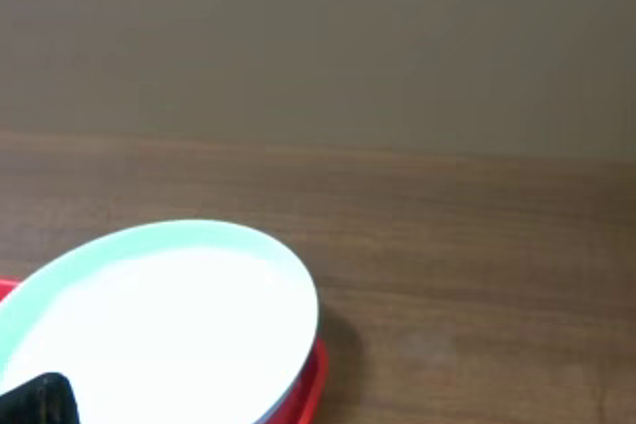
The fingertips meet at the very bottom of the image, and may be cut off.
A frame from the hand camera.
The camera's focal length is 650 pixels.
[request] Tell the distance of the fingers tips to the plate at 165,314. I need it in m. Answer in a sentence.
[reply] From the end effector fingertips to the plate at 165,314 it is 0.327 meters.
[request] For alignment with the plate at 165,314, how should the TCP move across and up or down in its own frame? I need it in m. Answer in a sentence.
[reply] The sideways and vertical offset from the gripper's axis to the plate at 165,314 is 0.136 meters to the left and 0.170 meters down.
